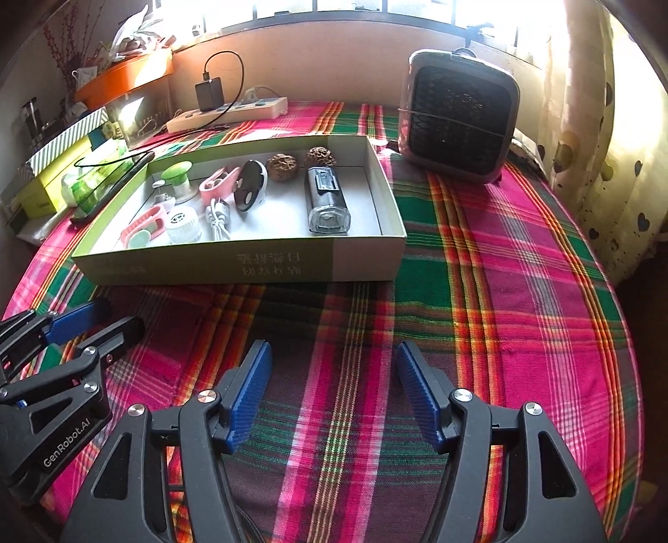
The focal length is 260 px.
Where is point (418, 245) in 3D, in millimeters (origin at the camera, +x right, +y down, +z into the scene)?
(61, -25, 172)

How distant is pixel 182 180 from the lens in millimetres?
200

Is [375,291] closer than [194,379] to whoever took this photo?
No

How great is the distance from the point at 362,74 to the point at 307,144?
1.158 feet

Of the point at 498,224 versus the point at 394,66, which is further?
the point at 394,66

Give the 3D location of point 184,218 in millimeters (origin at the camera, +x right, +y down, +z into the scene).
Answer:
(-109, -46, 163)

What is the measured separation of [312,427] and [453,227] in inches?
6.79

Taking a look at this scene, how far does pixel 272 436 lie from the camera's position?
0.324 ft

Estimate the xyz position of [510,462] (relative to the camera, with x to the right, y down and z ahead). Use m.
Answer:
(0.056, 0.057, 0.050)

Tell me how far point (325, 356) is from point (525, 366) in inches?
4.66

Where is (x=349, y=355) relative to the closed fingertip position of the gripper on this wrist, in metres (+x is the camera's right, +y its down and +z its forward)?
(0.007, 0.001, -0.005)

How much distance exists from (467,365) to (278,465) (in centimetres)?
10.6

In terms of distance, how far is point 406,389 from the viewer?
0.099 meters

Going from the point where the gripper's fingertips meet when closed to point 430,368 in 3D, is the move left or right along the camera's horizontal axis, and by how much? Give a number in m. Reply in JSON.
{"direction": "right", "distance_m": 0.036}

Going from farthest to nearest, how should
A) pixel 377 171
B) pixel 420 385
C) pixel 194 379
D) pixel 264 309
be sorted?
pixel 377 171 > pixel 264 309 > pixel 194 379 > pixel 420 385

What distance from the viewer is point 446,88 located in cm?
16.6

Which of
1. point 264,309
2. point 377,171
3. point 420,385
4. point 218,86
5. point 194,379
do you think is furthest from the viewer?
point 218,86

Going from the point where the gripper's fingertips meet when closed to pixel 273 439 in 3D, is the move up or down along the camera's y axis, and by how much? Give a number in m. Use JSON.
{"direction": "down", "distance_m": 0.035}

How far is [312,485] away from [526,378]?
0.127 metres

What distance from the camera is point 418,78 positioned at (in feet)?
0.563

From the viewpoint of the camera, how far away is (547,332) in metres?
0.125

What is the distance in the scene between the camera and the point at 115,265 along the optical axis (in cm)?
13.4

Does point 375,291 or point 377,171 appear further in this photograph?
point 377,171

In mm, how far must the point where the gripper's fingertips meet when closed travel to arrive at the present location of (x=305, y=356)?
15

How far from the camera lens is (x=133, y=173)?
26.5cm

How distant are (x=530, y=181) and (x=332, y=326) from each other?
347 millimetres

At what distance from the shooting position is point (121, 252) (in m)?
0.123
